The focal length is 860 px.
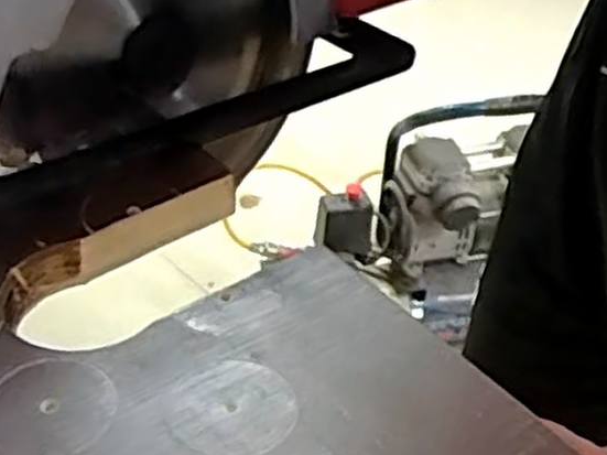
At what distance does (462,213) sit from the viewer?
1204mm

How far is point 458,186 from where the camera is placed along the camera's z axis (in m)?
1.210

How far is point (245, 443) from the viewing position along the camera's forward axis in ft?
0.693

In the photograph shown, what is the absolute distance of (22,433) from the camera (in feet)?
0.690

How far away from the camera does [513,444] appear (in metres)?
0.215

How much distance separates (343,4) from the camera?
369 mm

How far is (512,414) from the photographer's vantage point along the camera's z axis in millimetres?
223

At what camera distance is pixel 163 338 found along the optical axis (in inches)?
9.39

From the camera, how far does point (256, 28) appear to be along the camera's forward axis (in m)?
0.362
